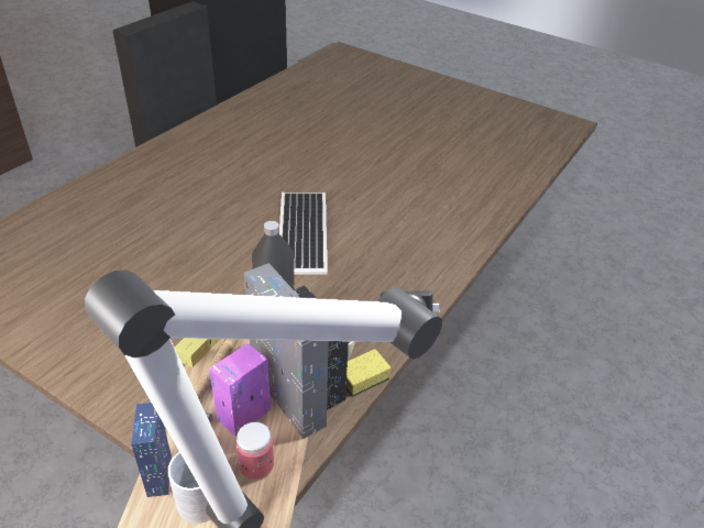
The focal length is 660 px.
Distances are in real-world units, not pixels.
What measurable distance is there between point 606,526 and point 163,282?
151.4 cm

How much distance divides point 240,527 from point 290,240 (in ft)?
2.950

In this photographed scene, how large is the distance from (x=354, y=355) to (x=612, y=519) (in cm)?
112.9

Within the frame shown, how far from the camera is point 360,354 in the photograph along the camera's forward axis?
151.0 centimetres

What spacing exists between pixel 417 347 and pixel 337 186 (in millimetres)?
1262

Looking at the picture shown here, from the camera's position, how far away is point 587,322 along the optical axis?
2694 mm

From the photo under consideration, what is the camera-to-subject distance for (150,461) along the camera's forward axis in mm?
1156

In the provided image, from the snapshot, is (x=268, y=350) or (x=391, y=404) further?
(x=391, y=404)

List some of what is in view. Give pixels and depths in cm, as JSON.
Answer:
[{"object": "sponge", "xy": [366, 372], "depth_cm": 141.8}, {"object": "box", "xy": [241, 388], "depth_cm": 126.3}, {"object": "keyboard", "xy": [305, 231], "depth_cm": 182.3}, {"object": "jar", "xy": [255, 450], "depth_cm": 119.9}]

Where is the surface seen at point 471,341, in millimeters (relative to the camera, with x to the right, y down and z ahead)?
(472, 306, 2591)

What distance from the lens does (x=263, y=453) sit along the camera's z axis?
1213 mm

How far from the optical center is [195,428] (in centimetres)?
83.2

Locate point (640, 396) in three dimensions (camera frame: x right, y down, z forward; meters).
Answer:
(1.071, 0.492, 2.408)

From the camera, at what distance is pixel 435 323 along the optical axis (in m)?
0.824

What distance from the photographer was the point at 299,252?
175.4 cm

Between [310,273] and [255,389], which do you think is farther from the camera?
[310,273]

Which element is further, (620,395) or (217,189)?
(620,395)

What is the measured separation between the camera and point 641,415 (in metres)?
2.343
